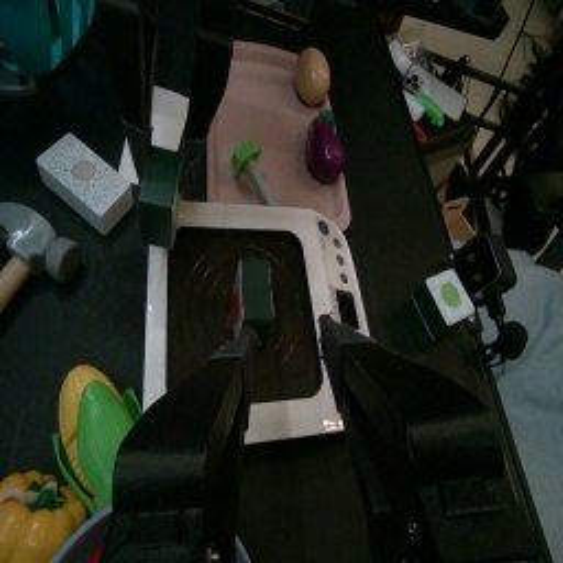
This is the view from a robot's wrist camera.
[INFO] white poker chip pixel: not in view
